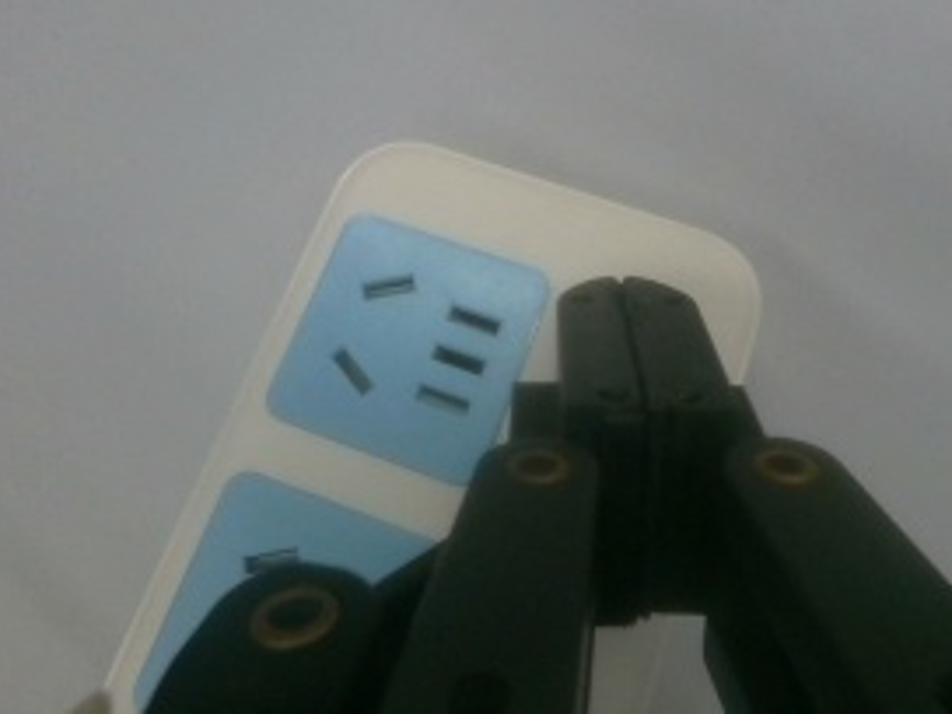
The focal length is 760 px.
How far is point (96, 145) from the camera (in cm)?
15.5
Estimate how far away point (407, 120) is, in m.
0.15
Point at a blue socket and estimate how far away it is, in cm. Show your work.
Position in the image: (407, 334)
Edges: (367, 453), (449, 241)
Apparent span = √((449 − 367)² + (453 − 241)²) = 227 px
Physical span ≈ 3.4 cm
Distance from the camera = focal length × physical span ÷ apparent span = 760 × 3.4 ÷ 227 = 11.4 cm
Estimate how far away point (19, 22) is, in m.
0.16
